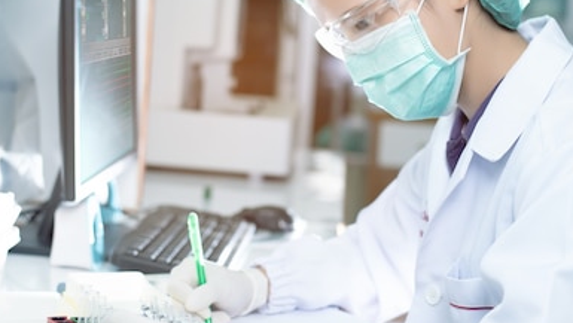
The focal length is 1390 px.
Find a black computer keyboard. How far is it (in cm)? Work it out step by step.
Location: (173, 240)
Edge pixels: (113, 246), (253, 232)
Apparent size = √((253 - 113)² + (246 - 232)²) = 141 px
Physical size ≈ 19.0 cm
Depth = focal length · physical size / apparent size = 1390 · 19.0 / 141 = 187.3 cm
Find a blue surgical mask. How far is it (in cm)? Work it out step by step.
Location: (407, 69)
Edge pixels: (346, 43), (457, 91)
Apparent size = √((457 - 346)² + (91 - 43)²) = 121 px
Physical size ≈ 13.7 cm
Depth = focal length · physical size / apparent size = 1390 · 13.7 / 121 = 157.4 cm
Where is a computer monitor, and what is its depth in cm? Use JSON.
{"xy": [93, 97], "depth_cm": 175.5}
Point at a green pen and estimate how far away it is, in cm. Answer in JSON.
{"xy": [197, 255], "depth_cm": 157.9}
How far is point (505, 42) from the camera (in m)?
1.583
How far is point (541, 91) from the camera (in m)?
1.489
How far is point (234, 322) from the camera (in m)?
1.636
